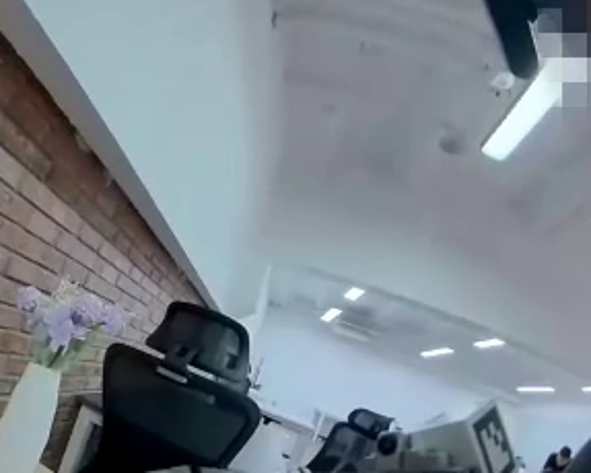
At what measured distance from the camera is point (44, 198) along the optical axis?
1.922 ft

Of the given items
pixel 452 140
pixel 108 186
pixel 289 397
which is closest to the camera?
pixel 108 186

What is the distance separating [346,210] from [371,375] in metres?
3.401

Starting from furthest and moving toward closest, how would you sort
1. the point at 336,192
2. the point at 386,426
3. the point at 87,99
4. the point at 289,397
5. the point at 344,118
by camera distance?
the point at 289,397
the point at 336,192
the point at 344,118
the point at 386,426
the point at 87,99

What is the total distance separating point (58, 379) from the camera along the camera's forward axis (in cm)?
31.3

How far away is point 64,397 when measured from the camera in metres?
0.741

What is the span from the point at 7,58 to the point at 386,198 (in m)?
3.282

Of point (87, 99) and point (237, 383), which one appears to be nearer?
point (87, 99)

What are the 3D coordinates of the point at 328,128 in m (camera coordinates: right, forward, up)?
(0.307, 2.877, 0.947)

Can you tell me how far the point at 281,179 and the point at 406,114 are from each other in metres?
1.353

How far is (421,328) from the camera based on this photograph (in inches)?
221.97

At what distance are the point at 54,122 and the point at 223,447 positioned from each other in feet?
3.128

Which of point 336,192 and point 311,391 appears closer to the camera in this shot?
point 336,192

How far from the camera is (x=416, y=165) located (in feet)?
9.891

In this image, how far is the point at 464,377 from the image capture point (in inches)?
209.11

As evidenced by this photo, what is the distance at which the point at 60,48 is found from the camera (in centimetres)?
41.8

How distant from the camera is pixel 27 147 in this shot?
20.18 inches

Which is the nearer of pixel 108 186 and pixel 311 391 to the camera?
pixel 108 186

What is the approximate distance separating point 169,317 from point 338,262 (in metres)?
2.290

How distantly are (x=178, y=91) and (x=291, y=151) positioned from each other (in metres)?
2.444

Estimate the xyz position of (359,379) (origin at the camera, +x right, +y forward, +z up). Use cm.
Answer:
(122.2, 522.5, -242.0)

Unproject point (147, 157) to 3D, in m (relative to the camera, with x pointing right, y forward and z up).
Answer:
(-0.384, 0.791, 0.232)

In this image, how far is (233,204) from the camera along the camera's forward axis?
1888mm
